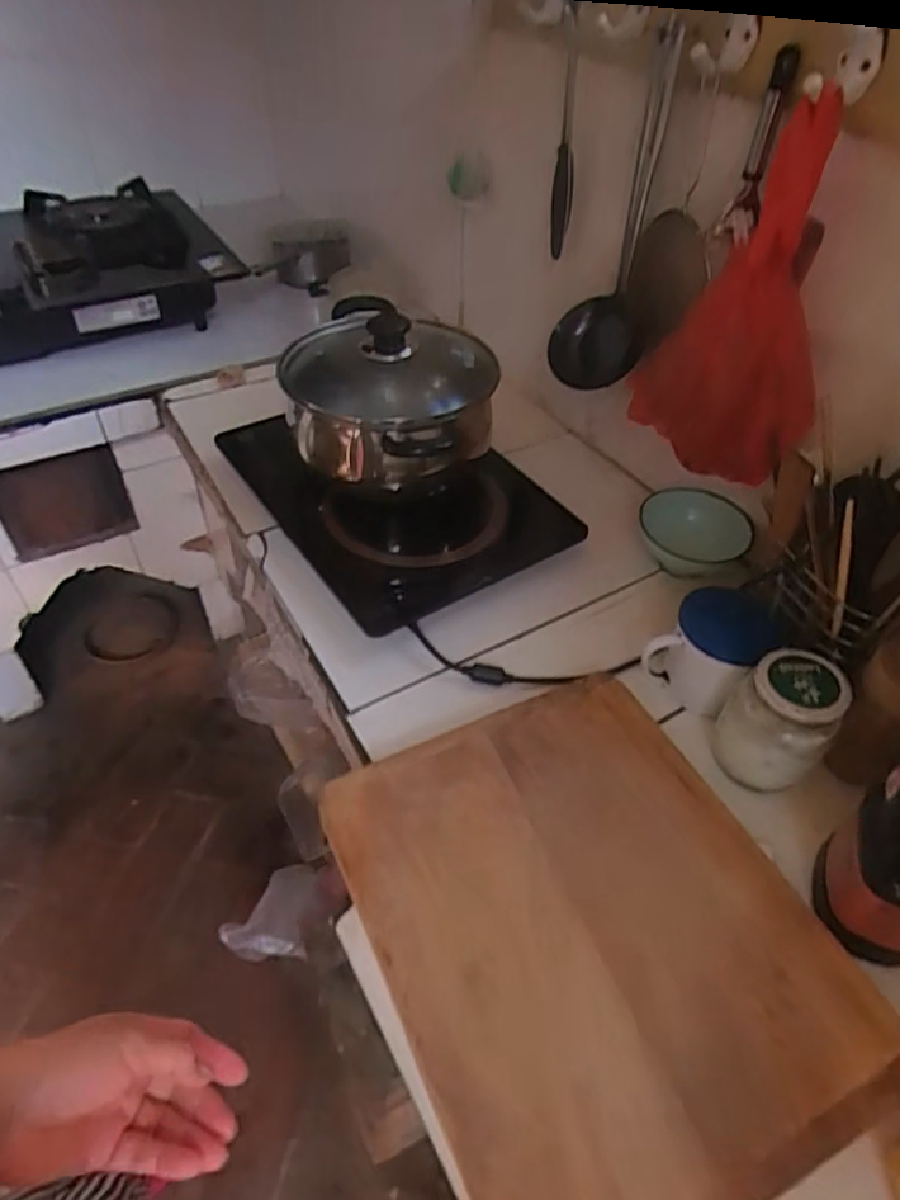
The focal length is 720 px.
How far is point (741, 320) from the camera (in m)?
0.61
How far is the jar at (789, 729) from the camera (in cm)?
62.6
